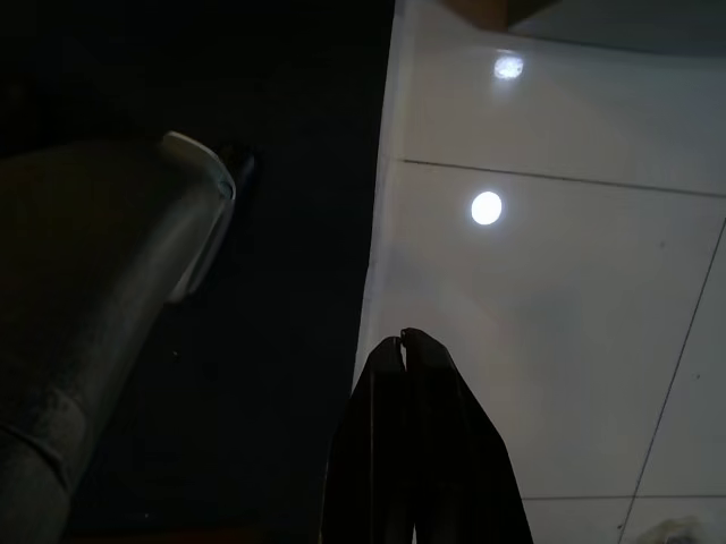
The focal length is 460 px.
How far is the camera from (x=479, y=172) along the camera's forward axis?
0.68 m

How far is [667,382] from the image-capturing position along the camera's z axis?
2.650ft

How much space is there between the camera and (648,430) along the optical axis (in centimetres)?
83.3

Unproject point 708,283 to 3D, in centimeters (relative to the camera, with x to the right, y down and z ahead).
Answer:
(56.7, 3.2, 75.7)

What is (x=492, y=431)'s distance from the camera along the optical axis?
77 mm

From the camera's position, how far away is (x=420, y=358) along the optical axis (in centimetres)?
8.6

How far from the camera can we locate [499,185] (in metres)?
0.69

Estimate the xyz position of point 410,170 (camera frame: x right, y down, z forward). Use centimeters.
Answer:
(6.5, -13.8, 67.0)

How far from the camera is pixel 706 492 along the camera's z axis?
2.936 feet

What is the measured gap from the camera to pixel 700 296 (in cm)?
76.2

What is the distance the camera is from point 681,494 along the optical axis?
89.5 centimetres
